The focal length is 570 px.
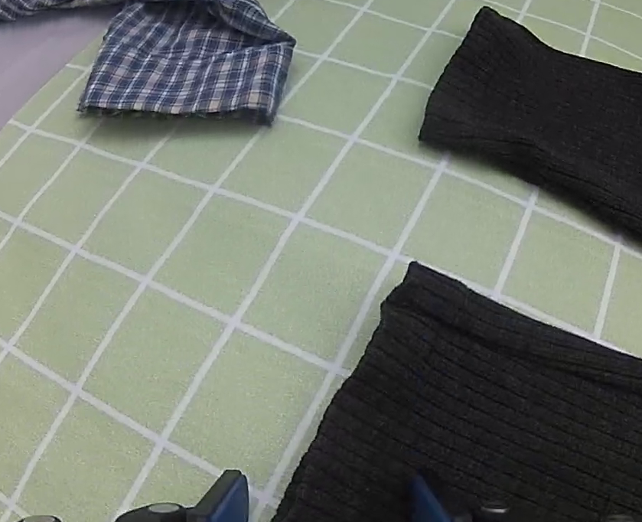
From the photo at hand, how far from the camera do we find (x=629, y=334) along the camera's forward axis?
0.186m

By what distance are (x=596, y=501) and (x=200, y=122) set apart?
22.0cm

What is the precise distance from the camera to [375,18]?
0.292 metres

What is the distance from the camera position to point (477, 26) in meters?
0.257

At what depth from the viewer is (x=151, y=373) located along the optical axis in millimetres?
188

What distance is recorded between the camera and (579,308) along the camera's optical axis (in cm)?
19.2

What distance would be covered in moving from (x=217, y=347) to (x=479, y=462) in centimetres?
9.5

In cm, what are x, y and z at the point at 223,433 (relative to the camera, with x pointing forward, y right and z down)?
(17.5, -3.2, 5.5)

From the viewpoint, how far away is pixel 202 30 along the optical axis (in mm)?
278

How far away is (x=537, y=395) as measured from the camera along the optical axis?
0.169 meters

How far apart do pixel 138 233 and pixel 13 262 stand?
5.9cm

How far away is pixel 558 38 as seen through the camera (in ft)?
0.925

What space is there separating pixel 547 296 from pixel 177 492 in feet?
0.475

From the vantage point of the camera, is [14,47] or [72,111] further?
[14,47]

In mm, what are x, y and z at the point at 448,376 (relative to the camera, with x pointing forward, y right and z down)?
(174, 40, 36)

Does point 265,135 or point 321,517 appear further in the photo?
point 265,135

